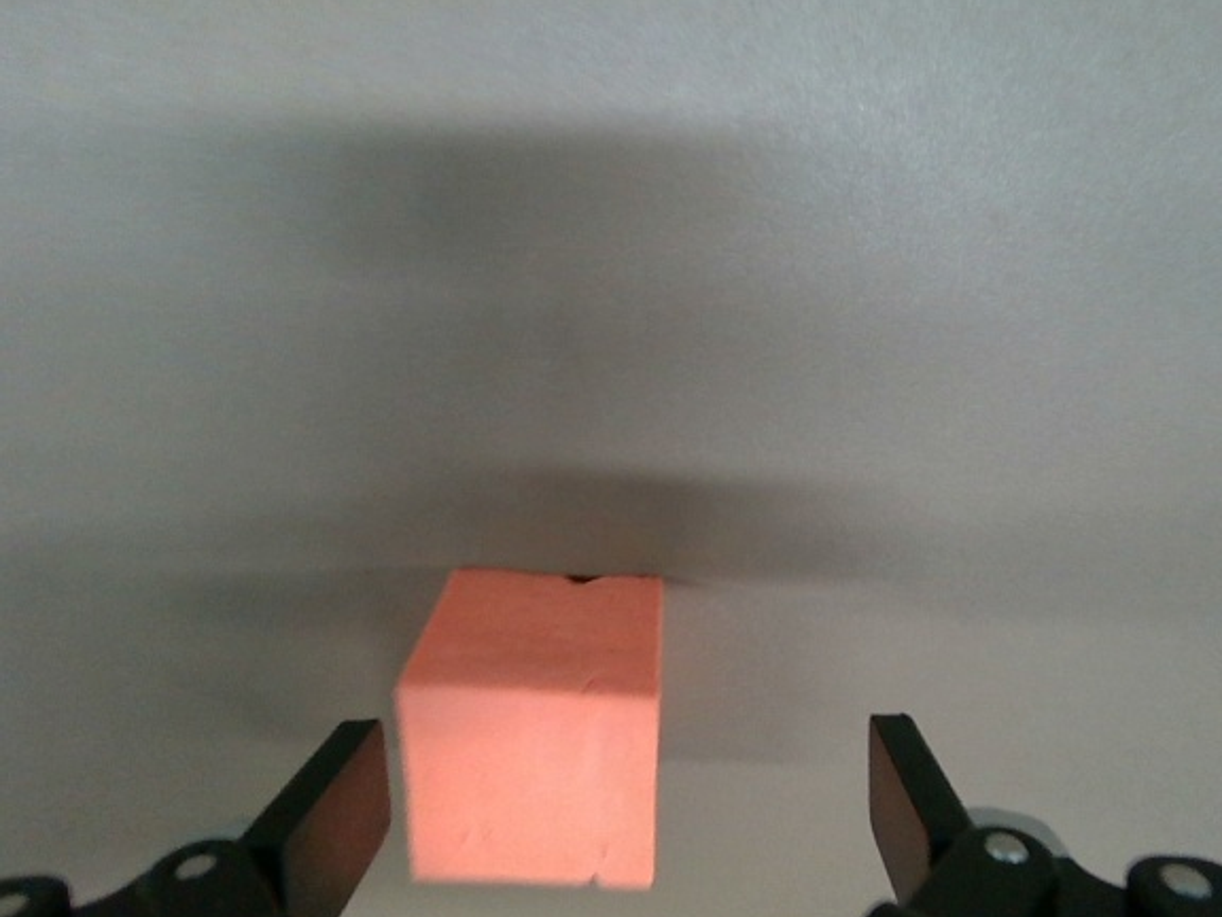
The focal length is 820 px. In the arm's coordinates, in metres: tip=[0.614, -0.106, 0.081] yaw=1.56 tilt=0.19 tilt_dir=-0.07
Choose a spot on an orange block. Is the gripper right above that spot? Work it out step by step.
Orange block: at (531, 682)
Where the gripper would land: (648, 547)
Gap right in the picture ≈ -0.026 m
Gap up in the picture ≈ -0.009 m
Picture right, in the arm's axes = (cos(yaw), sin(yaw)) = (cos(1.56), sin(1.56)) = (0.011, 1.000)
Picture up, in the arm's axes = (-sin(yaw), cos(yaw)) = (-1.000, 0.011)
Move = gap right × picture right + gap up × picture up = -0.026 × (0.011, 1.000) + (-0.009) × (-1.000, 0.011) = (0.009, -0.026) m
New position = tip + move = (0.614, -0.106) + (0.009, -0.026) = (0.623, -0.132) m
Length of the move = √(0.009² + (-0.026)²) = 0.028 m
Lined up (within 0.02 m)? 0.028 ≥ 0.02, so no
